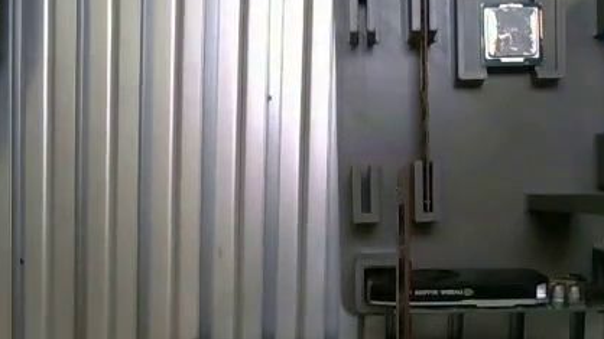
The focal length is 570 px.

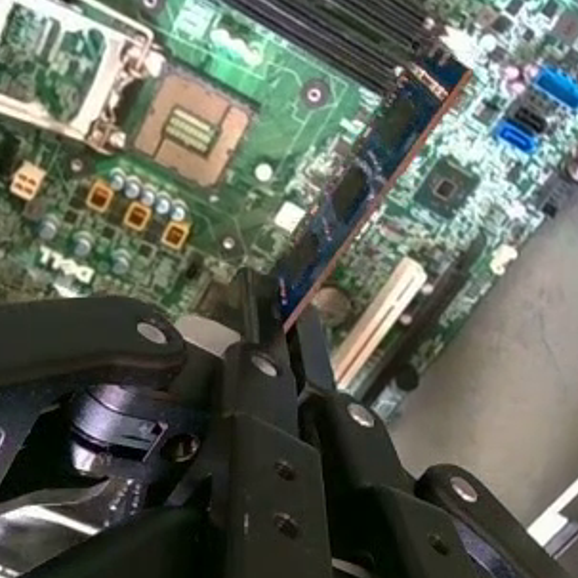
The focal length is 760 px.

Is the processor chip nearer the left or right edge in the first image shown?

right

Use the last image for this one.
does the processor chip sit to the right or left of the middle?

left

